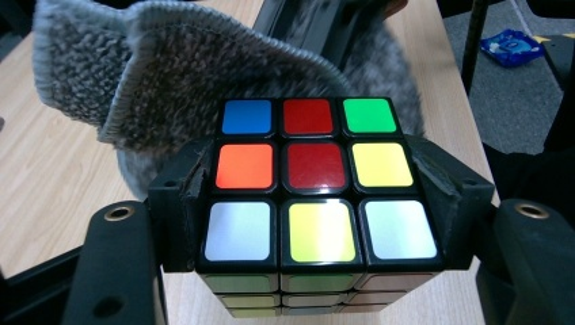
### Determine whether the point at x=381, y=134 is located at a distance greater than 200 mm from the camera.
No.

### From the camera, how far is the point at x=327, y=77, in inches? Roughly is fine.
Approx. 4 in.

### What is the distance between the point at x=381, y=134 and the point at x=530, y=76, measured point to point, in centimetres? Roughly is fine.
Approx. 144 cm.

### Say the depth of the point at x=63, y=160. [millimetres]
Approx. 289 mm.

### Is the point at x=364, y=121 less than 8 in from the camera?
Yes.

